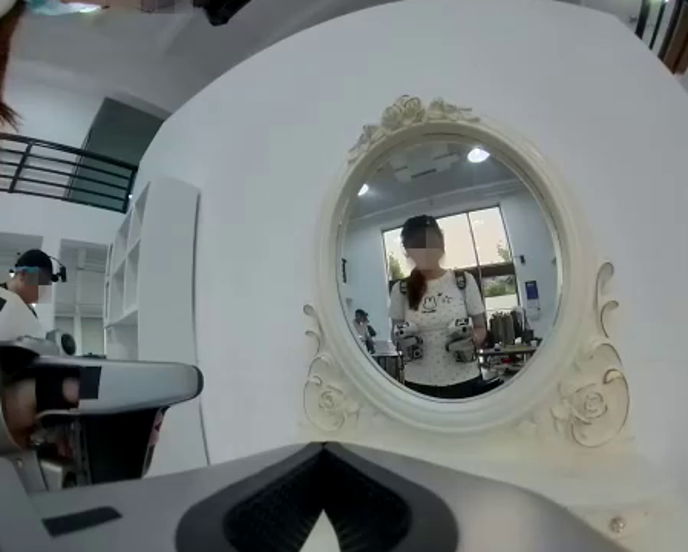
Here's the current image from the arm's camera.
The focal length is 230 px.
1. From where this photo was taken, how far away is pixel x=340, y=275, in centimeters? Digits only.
53.2
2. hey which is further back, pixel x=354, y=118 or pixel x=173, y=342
pixel x=173, y=342
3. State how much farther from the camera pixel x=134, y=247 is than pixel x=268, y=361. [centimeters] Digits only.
22.6
